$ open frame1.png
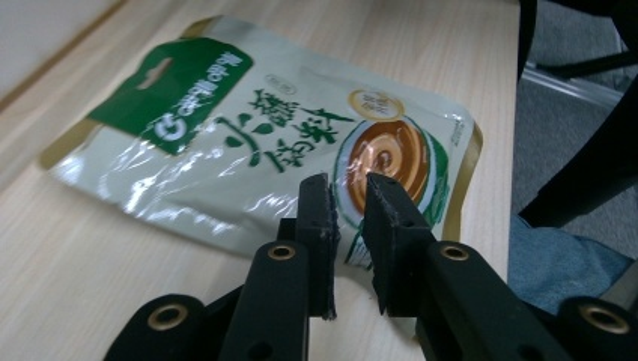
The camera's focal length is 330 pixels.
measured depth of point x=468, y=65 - 20.9 centimeters
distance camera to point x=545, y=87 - 113.1 centimeters
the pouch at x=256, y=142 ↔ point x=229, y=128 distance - 1.5 centimeters
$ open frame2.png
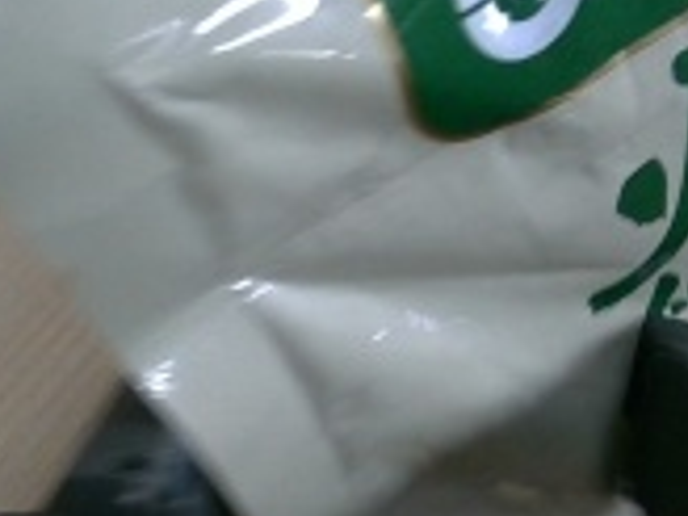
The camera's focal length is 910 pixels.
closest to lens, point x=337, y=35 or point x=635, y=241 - point x=337, y=35
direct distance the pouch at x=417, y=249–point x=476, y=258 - 0.6 centimeters
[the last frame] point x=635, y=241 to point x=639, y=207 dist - 0.4 centimeters
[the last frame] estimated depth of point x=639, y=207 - 8.9 centimeters
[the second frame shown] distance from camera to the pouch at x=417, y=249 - 7.8 centimeters
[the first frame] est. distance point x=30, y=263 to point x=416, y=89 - 20.0 centimeters
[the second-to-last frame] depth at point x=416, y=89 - 19.0 centimeters
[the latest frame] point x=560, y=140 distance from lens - 8.1 centimeters
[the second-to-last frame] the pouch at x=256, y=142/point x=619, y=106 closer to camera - the pouch at x=256, y=142
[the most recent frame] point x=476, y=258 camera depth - 8.1 centimeters
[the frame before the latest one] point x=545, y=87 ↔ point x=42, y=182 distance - 138.3 centimeters
